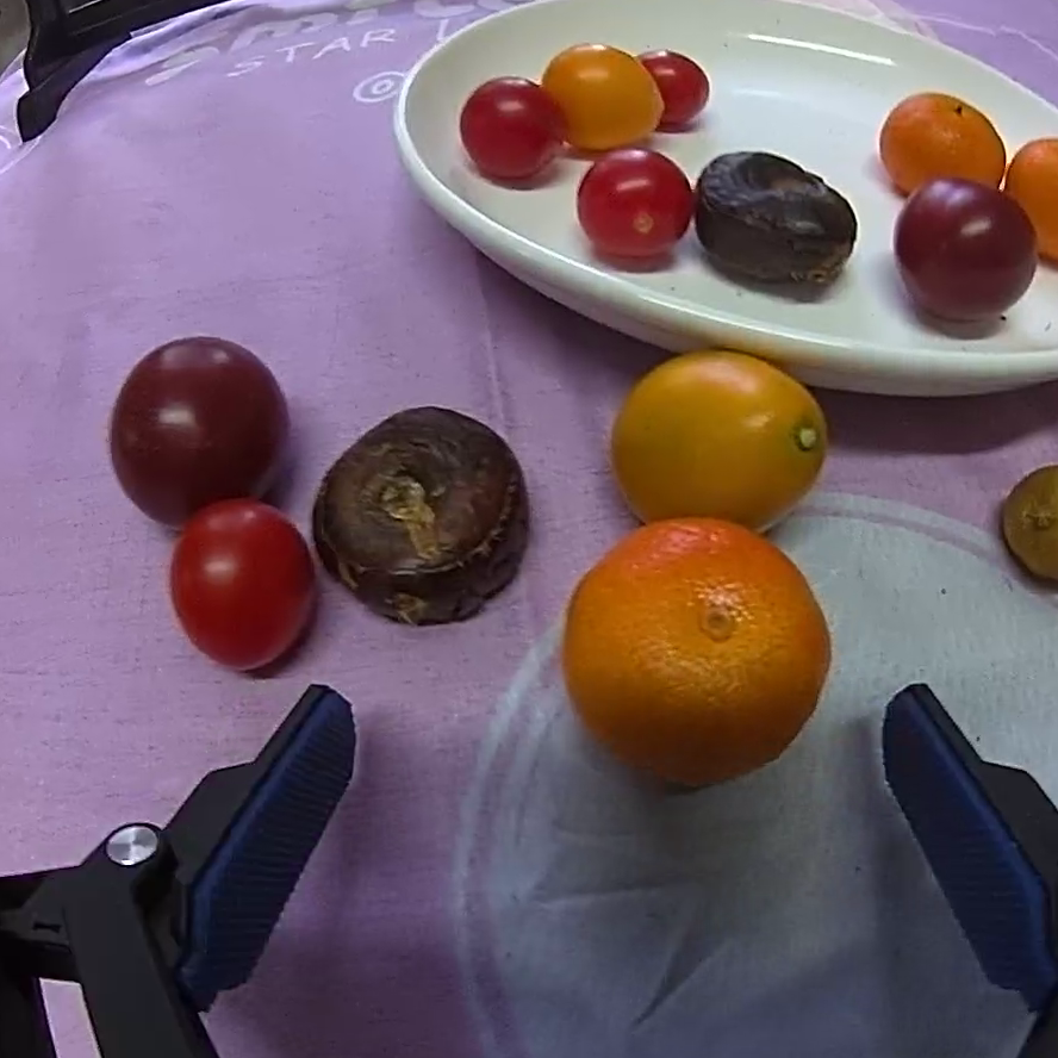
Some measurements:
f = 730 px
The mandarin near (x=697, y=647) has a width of 4 centimeters.
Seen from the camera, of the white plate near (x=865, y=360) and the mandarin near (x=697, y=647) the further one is the white plate.
